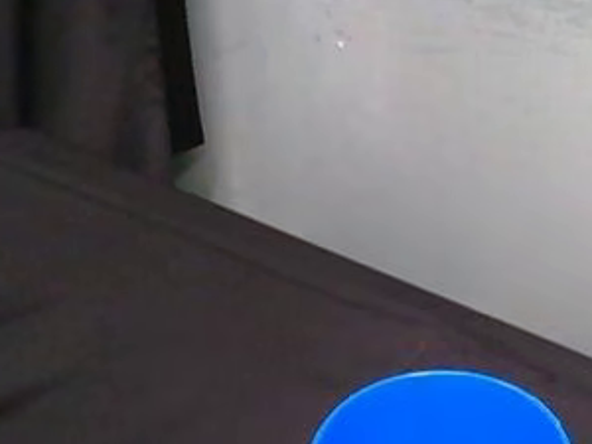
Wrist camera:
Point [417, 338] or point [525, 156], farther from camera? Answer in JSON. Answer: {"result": "point [525, 156]"}
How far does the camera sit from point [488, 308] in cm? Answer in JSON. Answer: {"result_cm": 84.3}
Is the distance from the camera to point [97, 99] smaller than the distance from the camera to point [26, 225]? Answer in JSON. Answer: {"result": false}
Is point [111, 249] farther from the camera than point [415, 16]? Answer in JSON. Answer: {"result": false}
